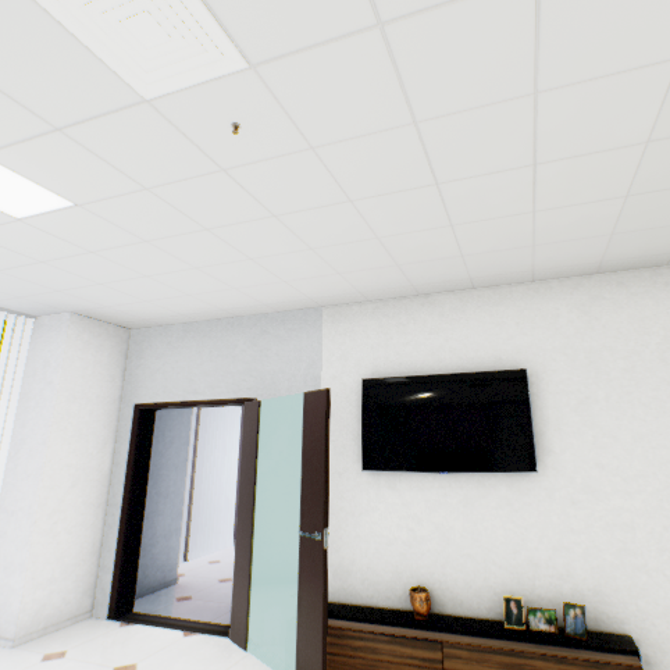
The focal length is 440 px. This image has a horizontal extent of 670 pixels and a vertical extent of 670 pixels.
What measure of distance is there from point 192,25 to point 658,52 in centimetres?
165

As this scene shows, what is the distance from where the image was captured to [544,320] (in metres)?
3.63

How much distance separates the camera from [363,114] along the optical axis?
1882 millimetres

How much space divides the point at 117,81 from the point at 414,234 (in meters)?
1.83

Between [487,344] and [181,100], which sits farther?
[487,344]

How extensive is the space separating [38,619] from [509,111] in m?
5.49

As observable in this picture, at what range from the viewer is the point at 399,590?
363cm

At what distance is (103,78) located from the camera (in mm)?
1761

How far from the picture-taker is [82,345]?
491cm

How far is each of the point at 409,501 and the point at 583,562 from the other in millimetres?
1348

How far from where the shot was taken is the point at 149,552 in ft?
18.0

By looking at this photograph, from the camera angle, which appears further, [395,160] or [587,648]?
[587,648]

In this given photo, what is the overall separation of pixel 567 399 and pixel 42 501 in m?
4.79

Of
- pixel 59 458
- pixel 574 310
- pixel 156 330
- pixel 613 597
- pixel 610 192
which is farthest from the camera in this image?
pixel 156 330

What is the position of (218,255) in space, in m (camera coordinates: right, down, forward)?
(-0.84, -0.59, 3.34)

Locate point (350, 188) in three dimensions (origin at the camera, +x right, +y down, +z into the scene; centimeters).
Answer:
(10, -81, 243)

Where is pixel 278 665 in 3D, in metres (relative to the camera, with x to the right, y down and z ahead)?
(-0.42, 2.56, 3.56)

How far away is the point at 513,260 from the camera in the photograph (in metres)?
3.31

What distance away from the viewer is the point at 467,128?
6.35 feet

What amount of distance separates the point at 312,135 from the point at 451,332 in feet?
7.86

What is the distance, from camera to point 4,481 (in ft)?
15.1

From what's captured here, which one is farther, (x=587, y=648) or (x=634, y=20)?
(x=587, y=648)

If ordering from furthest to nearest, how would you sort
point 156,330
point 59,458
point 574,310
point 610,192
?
point 156,330, point 59,458, point 574,310, point 610,192
